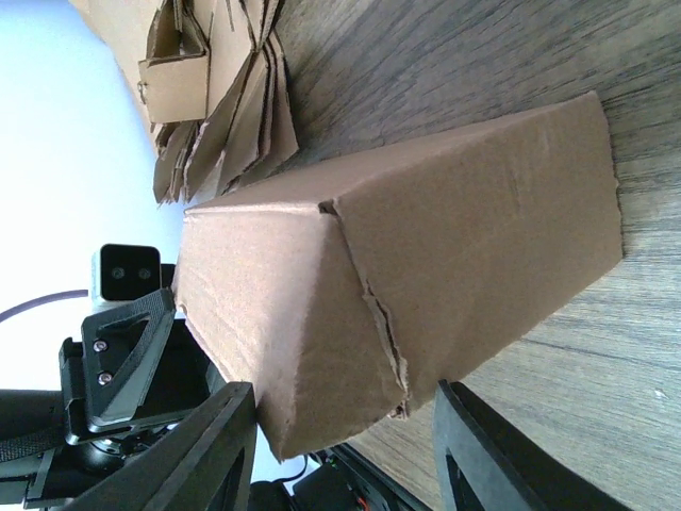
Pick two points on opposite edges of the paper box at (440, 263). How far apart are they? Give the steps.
True span ≈ 14.0 cm
Opposite edges: (201, 345), (616, 203)
Span in the image = √((616 − 201)² + (345 − 203)²) = 439 px
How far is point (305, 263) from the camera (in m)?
0.084
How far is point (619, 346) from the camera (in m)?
0.140
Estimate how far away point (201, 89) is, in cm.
36.5
